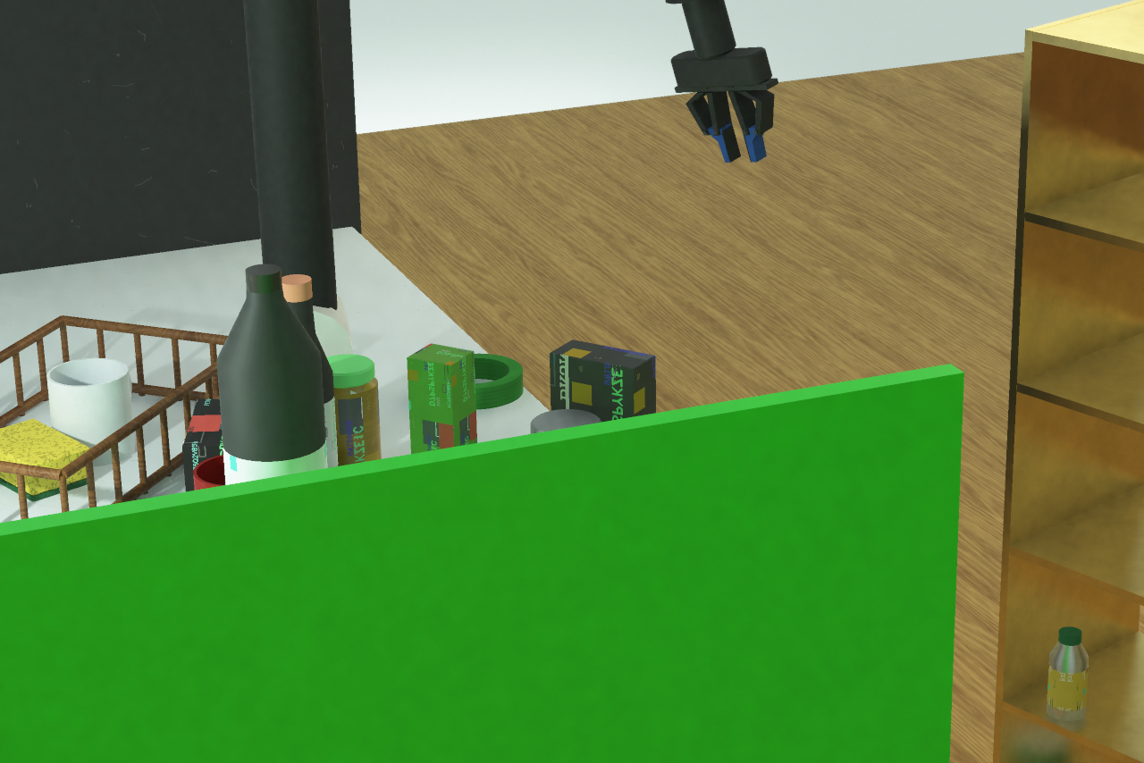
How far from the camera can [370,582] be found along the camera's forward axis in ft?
5.77

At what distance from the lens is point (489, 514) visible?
1.78 meters

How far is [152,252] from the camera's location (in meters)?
3.22

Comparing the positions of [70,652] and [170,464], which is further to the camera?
[170,464]

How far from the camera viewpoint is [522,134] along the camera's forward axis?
7015 mm

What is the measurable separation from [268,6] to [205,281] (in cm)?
73.6

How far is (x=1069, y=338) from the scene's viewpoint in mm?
3370

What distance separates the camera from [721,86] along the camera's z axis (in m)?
2.55

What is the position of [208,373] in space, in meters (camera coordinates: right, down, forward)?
(-0.364, -0.008, 2.613)

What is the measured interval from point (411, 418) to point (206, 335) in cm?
48.5

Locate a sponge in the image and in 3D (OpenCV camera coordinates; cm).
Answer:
(39,452), at (-51.7, 6.9, 252.9)

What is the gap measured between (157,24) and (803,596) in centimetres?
152.1

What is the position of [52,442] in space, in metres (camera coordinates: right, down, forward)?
(-0.509, 0.060, 2.552)

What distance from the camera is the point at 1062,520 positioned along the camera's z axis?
11.373 feet

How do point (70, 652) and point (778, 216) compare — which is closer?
point (70, 652)

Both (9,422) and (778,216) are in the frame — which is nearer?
(9,422)

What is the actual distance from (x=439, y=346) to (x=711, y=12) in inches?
18.33

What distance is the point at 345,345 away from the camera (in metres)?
2.55
